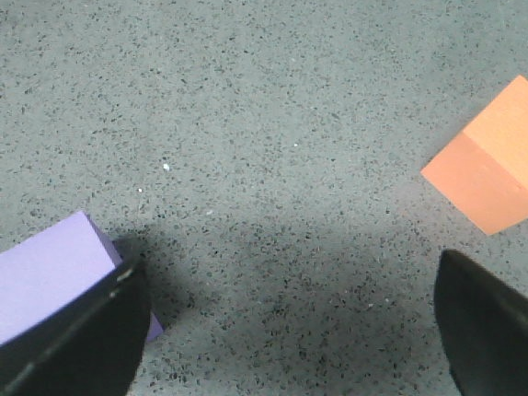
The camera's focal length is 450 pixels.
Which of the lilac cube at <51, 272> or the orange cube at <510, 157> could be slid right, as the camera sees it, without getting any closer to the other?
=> the orange cube
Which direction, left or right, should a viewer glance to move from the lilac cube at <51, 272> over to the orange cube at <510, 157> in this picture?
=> right
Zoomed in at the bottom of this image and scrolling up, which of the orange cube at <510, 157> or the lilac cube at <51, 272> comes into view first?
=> the lilac cube
